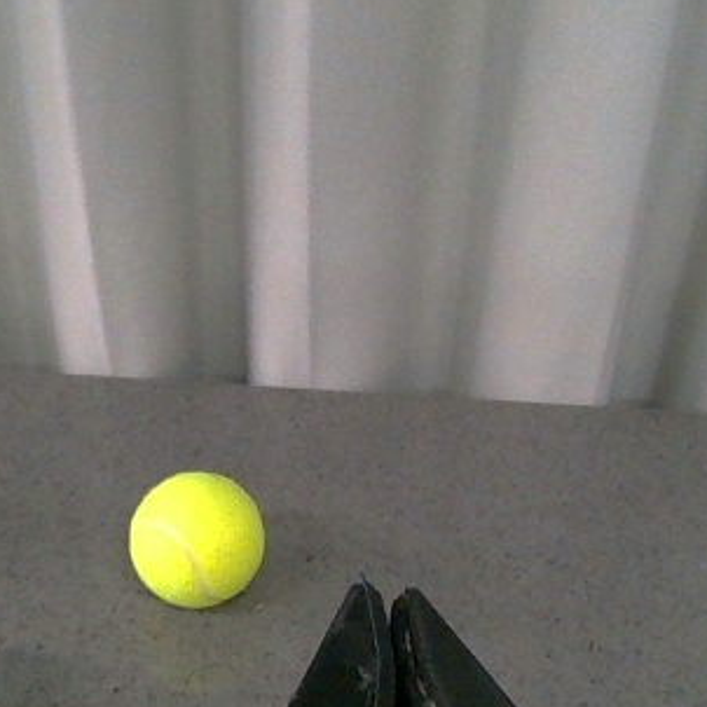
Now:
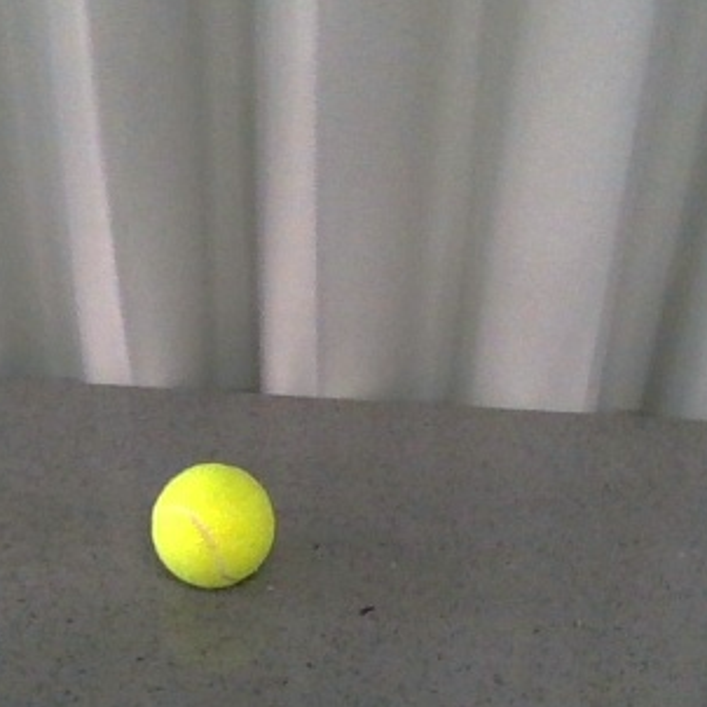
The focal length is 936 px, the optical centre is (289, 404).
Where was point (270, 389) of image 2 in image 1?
[259, 380]
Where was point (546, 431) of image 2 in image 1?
[554, 428]
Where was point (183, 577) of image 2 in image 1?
[165, 596]
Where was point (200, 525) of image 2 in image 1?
[182, 542]
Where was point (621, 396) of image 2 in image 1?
[633, 387]
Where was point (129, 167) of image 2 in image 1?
[105, 143]
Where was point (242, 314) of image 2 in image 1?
[228, 301]
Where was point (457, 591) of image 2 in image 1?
[463, 609]
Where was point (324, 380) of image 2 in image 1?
[317, 371]
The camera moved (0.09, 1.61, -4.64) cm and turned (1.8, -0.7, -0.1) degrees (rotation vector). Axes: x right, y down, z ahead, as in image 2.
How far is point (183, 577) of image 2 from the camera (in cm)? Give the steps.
In image 1: (165, 596)
Lens distortion: small
Corrected for the turn = (165, 596) rotated by (-1.8, 0.7, 0.1) degrees = (175, 626)
Shift in y = 626 - 577 = 49 px
Pixels from centre = 626 - 404 = 222 px
Depth = (focal length · move down - pixels from centre · move ahead) / shift = (936 · 1.61 - 222 · (-4.64)) / 49 = (1506.96 - (-1030.08)) / 49 = 2537.04 / 49 = 51.8 cm
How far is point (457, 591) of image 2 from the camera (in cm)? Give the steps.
In image 1: (463, 609)
Lens distortion: small
Corrected for the turn = (463, 609) rotated by (-1.8, 0.7, 0.1) degrees = (476, 641)
Shift in y = 641 - 591 = 50 px
Pixels from centre = 641 - 404 = 237 px
Depth = (focal length · move down - pixels from centre · move ahead) / shift = (936 · 1.61 - 237 · (-4.64)) / 50 = (1506.96 - (-1099.68)) / 50 = 2606.64 / 50 = 52.1 cm
